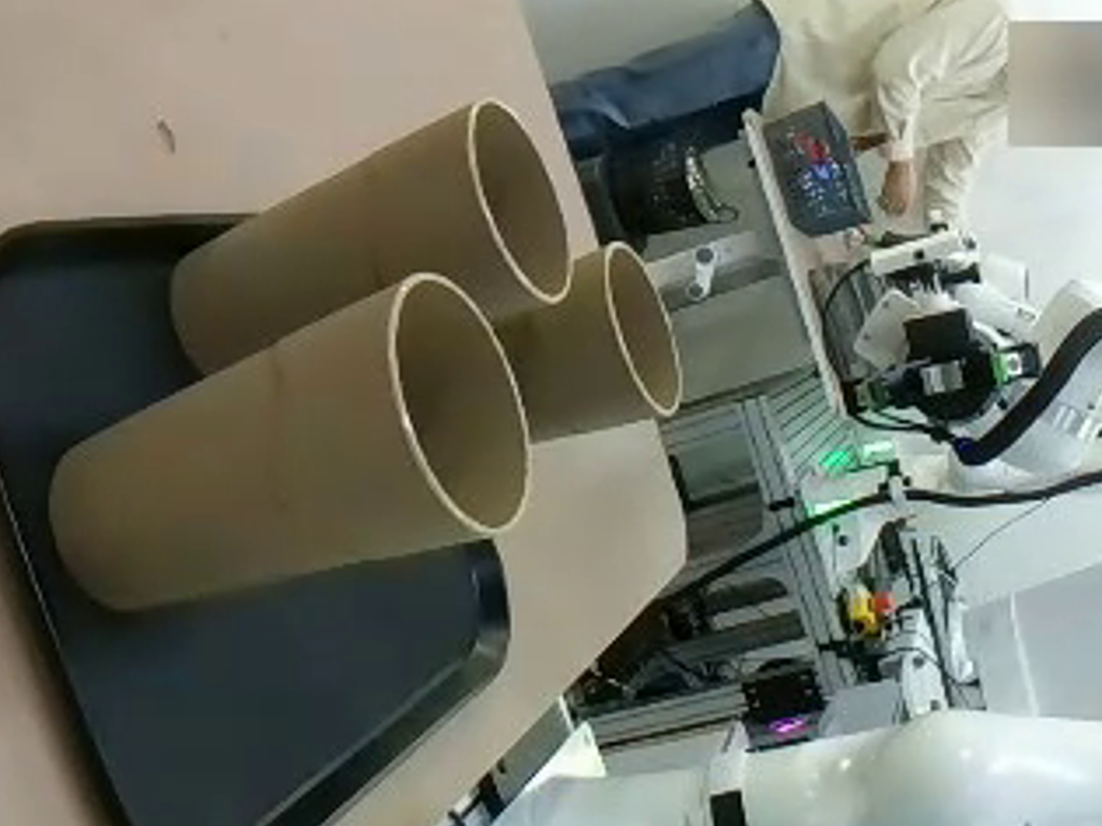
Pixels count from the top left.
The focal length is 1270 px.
Which side of the photo is the tray at [239, 715] on, left or right?
Left.
If the image were cropped to keep only x < width / 2, would the tall tan tumbler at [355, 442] be cut out?
No.
Does the tall tan tumbler appear somewhere other than right of the photo's centre?
Yes.
